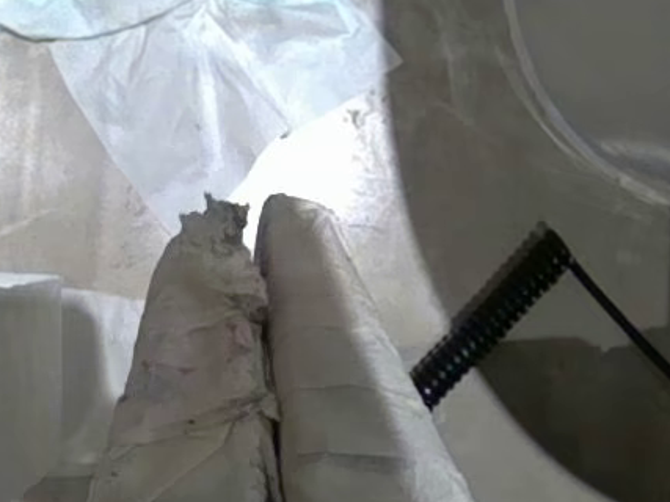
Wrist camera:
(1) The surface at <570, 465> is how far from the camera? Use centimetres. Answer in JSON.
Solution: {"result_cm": 62.3}
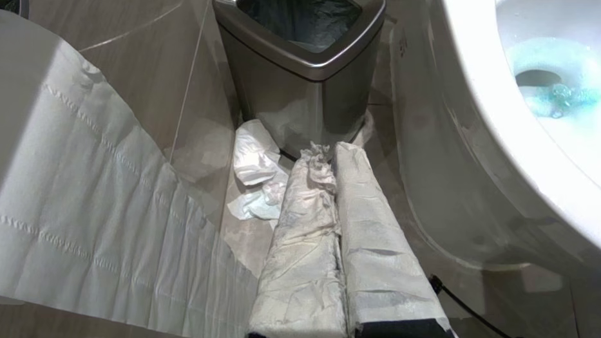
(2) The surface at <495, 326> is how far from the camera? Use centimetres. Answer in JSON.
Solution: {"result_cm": 68.1}
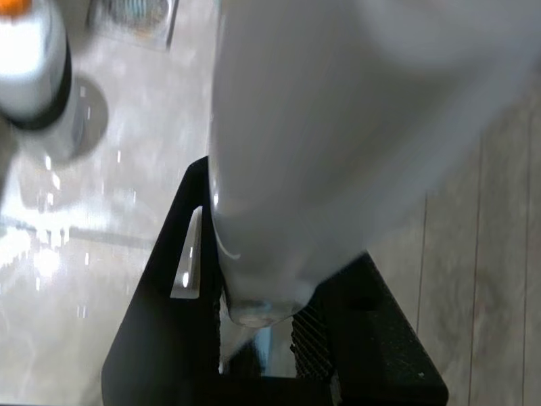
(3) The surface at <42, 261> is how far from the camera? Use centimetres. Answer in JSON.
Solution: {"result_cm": 43.6}
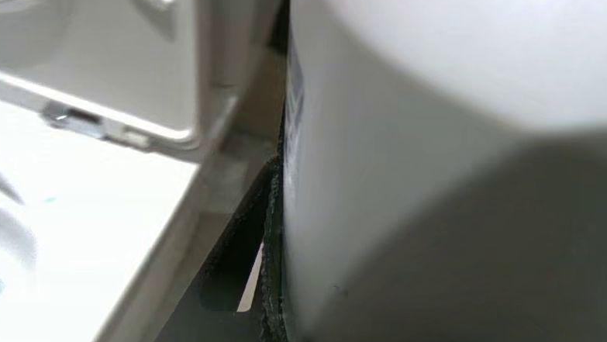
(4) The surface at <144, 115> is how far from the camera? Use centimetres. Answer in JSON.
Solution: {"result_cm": 43.8}
